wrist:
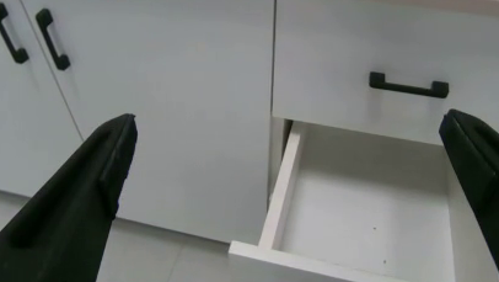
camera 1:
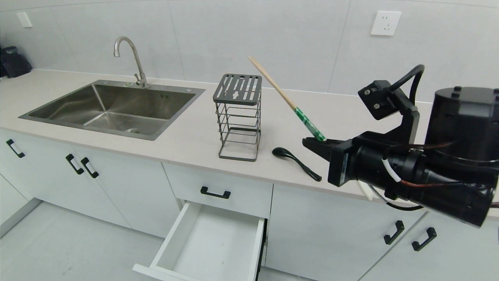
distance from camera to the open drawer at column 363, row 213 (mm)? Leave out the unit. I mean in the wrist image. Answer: 705
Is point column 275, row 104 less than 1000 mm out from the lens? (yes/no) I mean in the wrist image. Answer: yes
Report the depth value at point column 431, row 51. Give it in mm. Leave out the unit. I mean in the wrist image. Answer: 488
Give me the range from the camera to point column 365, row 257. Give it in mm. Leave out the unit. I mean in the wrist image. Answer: 650
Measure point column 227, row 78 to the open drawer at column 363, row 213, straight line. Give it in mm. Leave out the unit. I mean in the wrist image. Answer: 344
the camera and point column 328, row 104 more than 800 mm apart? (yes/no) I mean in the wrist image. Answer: no
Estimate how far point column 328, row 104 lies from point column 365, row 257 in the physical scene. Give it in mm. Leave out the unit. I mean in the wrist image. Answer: 268
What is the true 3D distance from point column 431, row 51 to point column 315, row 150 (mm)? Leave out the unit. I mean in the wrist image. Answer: 351
